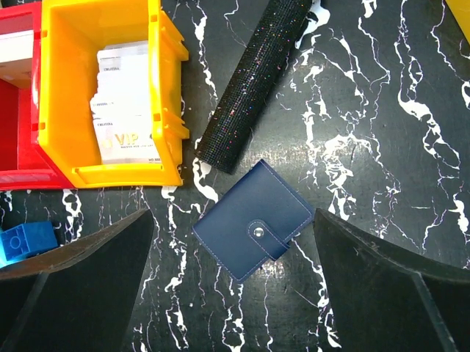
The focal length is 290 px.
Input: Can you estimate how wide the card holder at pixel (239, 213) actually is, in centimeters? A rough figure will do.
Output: ~10 centimeters
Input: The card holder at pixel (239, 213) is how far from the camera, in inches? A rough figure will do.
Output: ~11 inches
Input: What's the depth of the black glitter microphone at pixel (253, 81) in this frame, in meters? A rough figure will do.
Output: ~0.27 meters
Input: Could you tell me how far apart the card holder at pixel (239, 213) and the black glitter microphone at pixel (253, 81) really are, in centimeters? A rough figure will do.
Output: ~13 centimeters
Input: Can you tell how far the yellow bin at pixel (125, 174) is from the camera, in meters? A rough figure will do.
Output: ~0.29 meters
